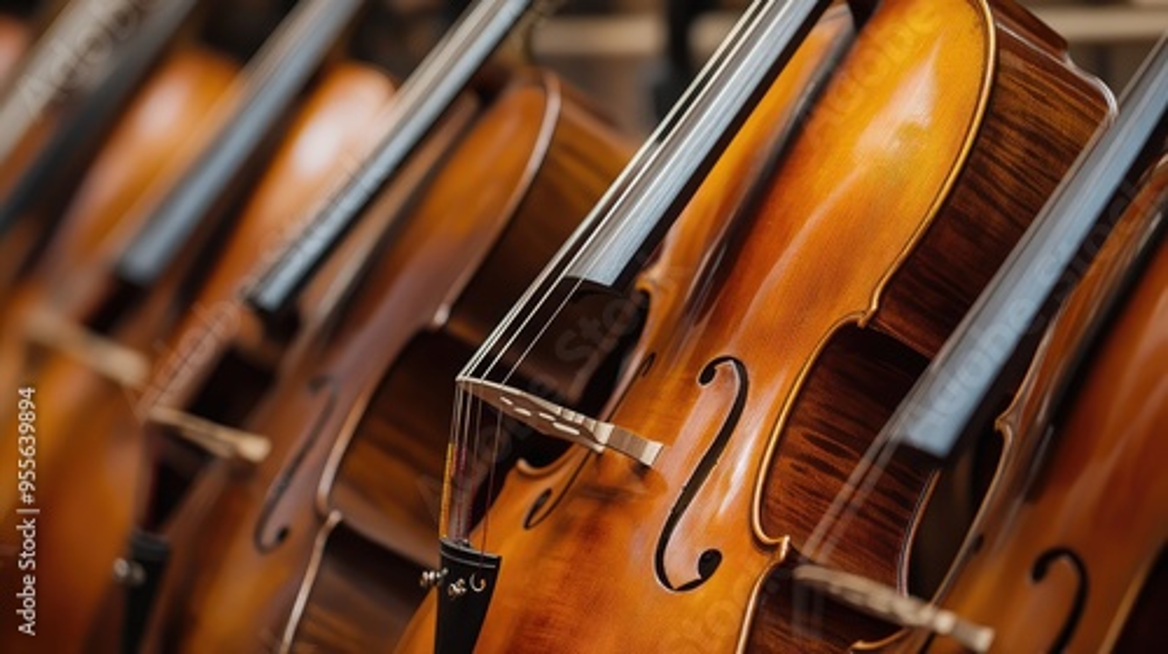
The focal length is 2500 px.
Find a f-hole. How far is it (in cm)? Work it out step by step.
Location: (699, 479)
Edge pixels: (676, 589), (732, 358)
Size in pixels = √((732 − 676)² + (589 − 358)²) = 238 px
Actual size ≈ 12.0 cm
Depth = focal length × actual size ÷ size in pixels = 2500 × 12.0 ÷ 238 = 126.1 cm
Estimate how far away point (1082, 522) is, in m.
1.138
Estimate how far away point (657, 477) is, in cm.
131.8
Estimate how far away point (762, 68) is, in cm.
143.2
